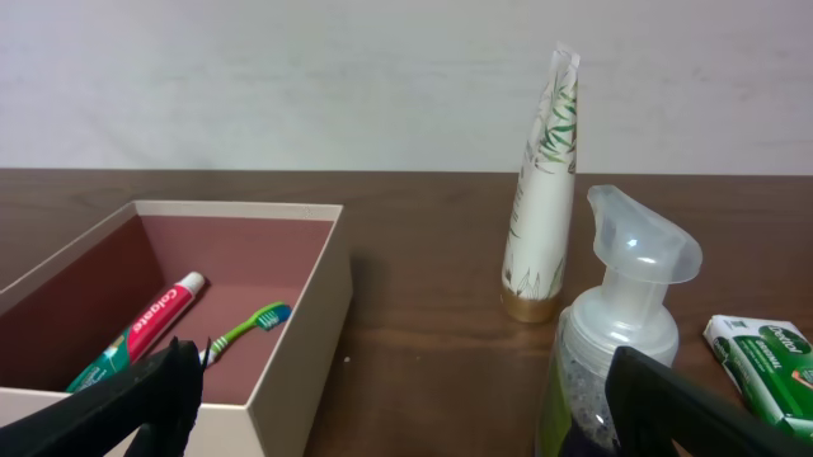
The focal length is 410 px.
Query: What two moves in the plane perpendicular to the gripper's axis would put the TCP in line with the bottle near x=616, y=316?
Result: right 84 mm, then down 28 mm
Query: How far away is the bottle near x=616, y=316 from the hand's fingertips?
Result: approx. 107 mm
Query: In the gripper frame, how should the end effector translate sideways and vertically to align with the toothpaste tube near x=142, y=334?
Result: left 202 mm, then down 136 mm
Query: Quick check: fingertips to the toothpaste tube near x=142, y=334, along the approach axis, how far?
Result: approx. 180 mm
